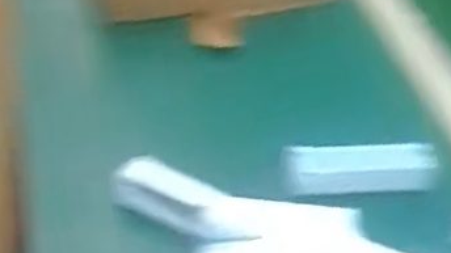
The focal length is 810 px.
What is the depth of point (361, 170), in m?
0.597
